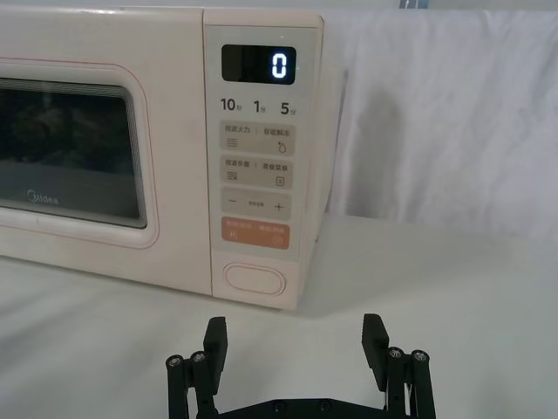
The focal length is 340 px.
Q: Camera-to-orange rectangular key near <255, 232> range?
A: 28.7 centimetres
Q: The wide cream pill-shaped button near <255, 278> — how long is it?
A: 5.6 centimetres
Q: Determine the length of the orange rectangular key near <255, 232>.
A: 5.8 centimetres
